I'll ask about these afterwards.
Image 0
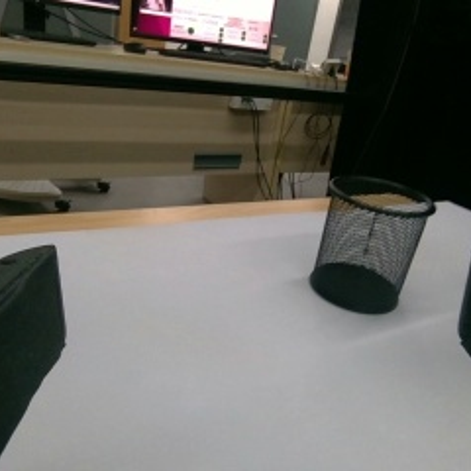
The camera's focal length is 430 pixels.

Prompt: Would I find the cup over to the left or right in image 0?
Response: Right.

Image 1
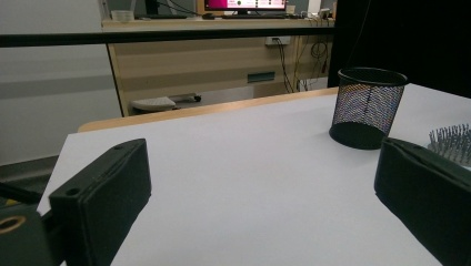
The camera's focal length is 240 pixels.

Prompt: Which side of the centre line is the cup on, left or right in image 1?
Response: Right.

